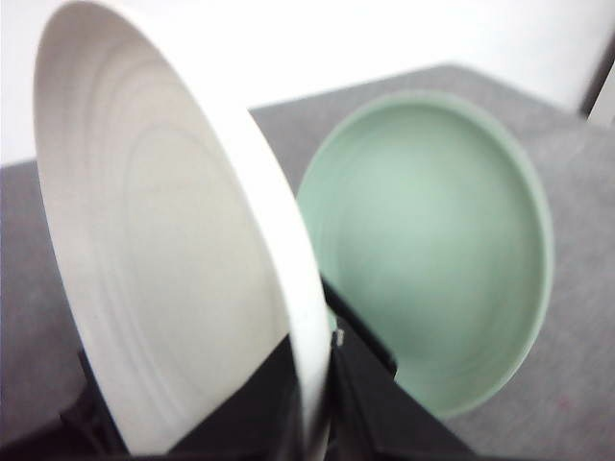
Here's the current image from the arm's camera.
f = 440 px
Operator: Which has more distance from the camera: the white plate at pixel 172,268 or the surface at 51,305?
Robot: the surface at 51,305
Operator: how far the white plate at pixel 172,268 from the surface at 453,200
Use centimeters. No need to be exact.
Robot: 18 centimeters
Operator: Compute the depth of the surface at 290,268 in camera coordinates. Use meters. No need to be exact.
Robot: 0.09 meters
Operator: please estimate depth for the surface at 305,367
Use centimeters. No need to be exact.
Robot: 9 centimeters
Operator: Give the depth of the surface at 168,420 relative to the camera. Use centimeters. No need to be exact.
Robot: 21 centimeters
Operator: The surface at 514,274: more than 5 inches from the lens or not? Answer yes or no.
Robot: yes
